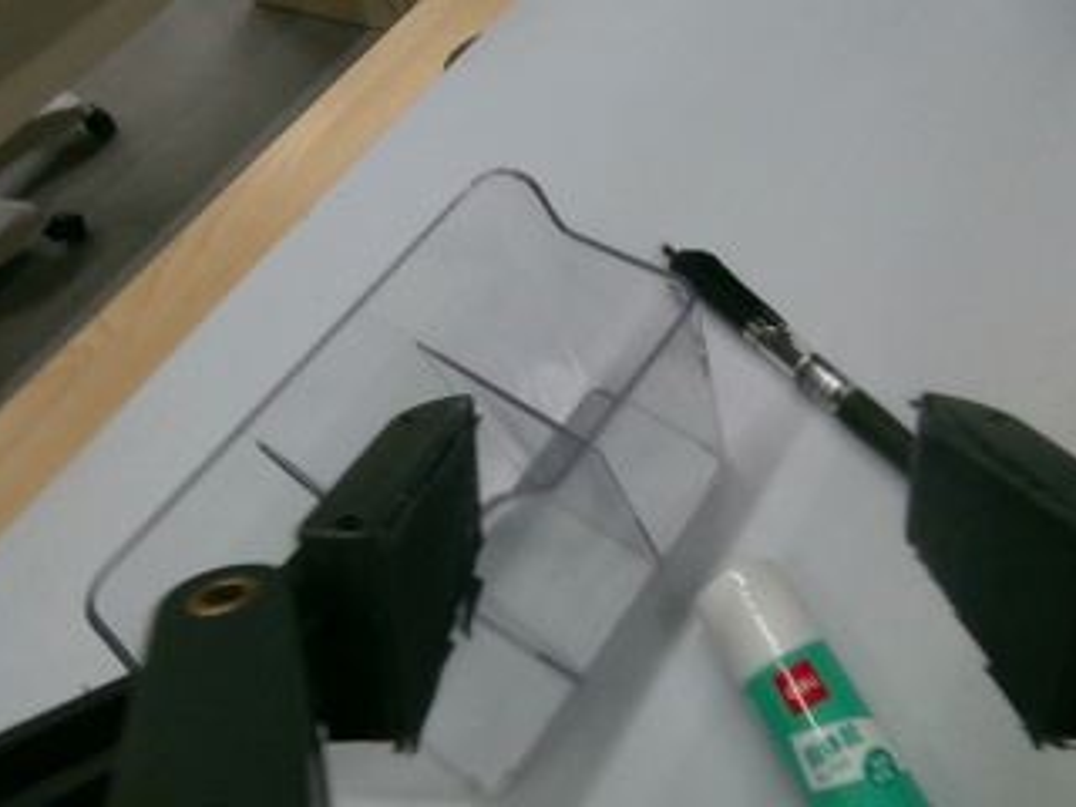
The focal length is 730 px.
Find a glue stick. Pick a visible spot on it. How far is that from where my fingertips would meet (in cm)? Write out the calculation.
Where the fingertips would meet: at (682, 452), depth ≈ 11.4 cm
Glue stick: at (815, 707), depth ≈ 17.1 cm
Forward = object depth − fingertip depth = 17.1 − 11.4 = 5.7 cm
Right of the fingertips ≈ 3.6 cm
Down from the fingertips ≈ 6.4 cm
Distance = √(forward² + right² + down²) = √(5.7² + 3.6² + 6.4²) = 9.3 cm
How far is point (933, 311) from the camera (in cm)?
24.7
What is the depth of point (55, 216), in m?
1.458
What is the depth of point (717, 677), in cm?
20.3
